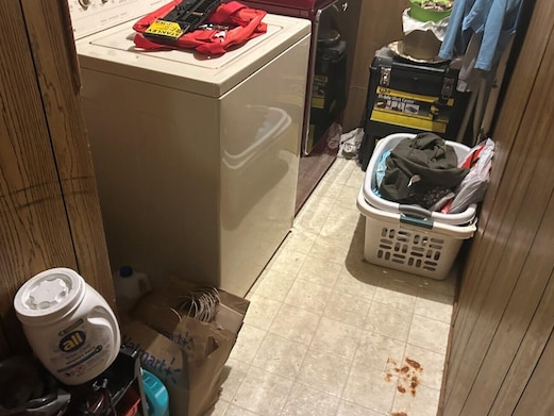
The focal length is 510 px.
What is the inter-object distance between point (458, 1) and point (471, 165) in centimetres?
70

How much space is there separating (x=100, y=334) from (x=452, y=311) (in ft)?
4.75

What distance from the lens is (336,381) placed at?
1674mm

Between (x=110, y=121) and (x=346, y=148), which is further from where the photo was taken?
(x=346, y=148)

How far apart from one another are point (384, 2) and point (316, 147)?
2.83 ft

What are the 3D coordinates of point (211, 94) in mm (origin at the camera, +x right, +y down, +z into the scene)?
(-172, -297, 1308)

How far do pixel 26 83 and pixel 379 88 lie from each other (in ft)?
6.57

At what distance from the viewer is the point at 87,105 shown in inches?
59.4

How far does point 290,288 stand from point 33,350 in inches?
48.3

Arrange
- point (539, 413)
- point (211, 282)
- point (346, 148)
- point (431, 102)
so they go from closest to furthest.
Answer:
point (539, 413)
point (211, 282)
point (431, 102)
point (346, 148)

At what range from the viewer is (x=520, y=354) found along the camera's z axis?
89 cm

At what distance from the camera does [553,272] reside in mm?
792

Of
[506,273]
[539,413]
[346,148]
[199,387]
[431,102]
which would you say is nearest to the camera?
[539,413]

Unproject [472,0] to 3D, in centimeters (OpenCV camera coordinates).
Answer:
(80, -85, 207)

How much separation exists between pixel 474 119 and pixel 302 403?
1598mm

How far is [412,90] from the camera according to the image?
97.7 inches

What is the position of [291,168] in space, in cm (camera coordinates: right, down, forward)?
(6, -16, 206)

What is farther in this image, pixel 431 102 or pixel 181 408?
pixel 431 102

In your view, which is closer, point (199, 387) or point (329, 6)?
point (199, 387)

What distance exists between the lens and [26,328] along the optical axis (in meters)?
0.87

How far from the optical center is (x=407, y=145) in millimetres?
2161

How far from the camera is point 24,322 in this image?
85 centimetres

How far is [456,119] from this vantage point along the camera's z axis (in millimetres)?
2473
